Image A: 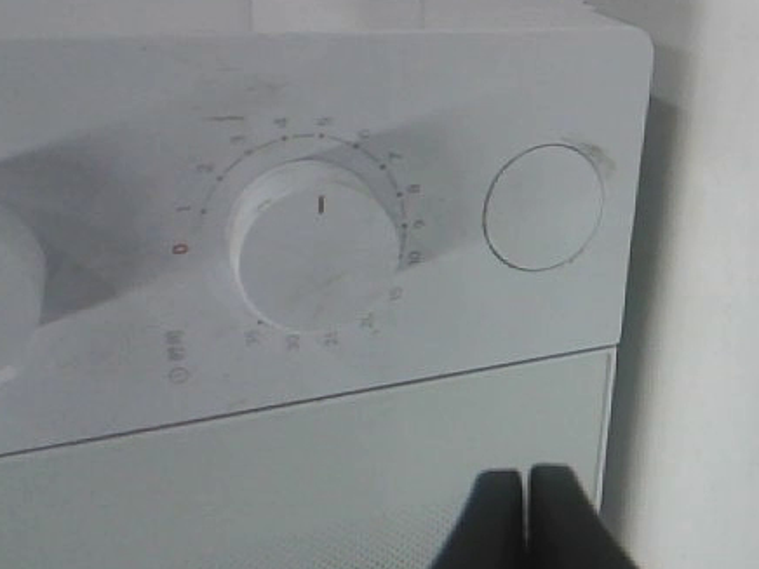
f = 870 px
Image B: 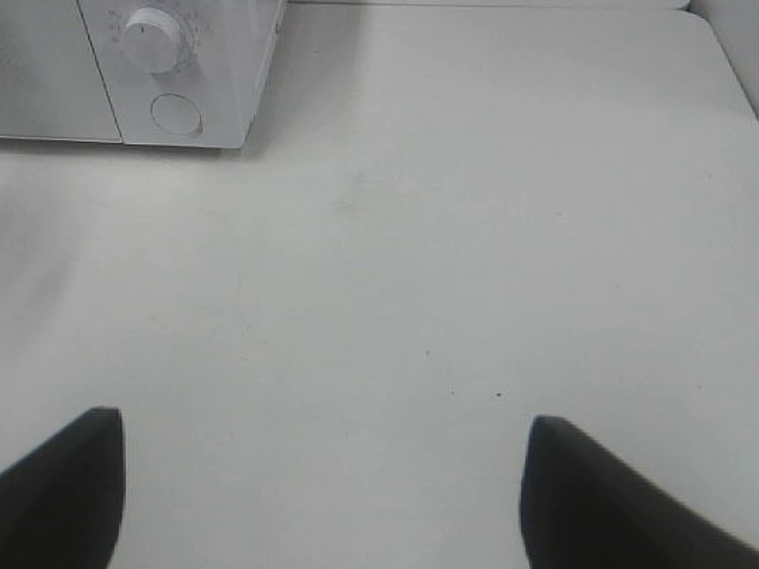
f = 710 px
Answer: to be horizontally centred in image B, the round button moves right.
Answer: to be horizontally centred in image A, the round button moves left.
